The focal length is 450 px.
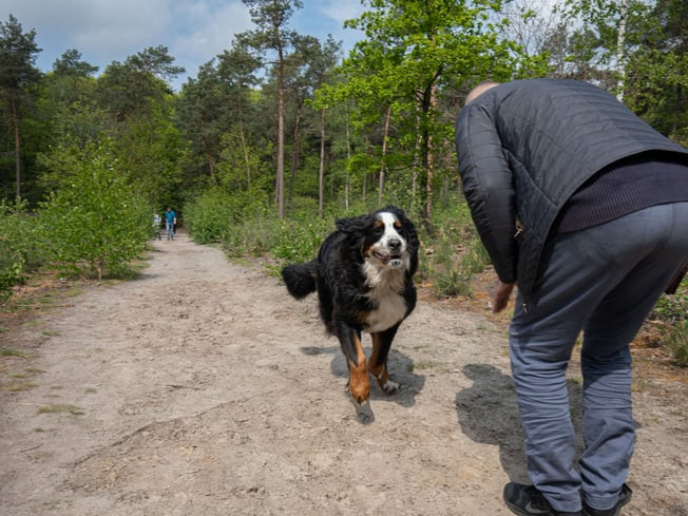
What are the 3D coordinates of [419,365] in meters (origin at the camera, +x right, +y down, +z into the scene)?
(0.70, 1.00, 4.13)

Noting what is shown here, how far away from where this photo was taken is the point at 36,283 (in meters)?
8.14

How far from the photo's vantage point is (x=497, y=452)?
263 centimetres

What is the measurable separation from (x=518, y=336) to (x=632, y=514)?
96 centimetres

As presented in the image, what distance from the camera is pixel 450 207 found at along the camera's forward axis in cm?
1469

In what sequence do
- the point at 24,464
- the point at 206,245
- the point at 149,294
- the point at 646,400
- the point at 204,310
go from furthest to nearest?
the point at 206,245 > the point at 149,294 > the point at 204,310 > the point at 646,400 > the point at 24,464

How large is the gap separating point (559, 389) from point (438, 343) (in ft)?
9.33

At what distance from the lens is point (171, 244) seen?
22391 millimetres

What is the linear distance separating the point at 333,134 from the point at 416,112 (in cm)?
2663

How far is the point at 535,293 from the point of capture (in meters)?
1.90

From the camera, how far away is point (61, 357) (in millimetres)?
4364

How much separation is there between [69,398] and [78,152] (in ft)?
25.4

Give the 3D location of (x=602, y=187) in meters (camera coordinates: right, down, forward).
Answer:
(0.97, -0.27, 1.66)

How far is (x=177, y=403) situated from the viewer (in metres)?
3.36

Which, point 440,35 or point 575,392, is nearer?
point 575,392

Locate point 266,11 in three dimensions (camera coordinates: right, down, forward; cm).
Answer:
(-373, -1192, 2175)

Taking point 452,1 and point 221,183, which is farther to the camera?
point 221,183

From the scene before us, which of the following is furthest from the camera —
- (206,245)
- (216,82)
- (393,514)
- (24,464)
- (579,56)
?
(216,82)

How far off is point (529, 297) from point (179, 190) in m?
45.6

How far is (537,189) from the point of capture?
71.5 inches

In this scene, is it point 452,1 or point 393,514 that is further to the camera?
point 452,1

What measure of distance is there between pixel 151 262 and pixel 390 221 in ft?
38.4

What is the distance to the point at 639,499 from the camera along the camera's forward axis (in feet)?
6.94
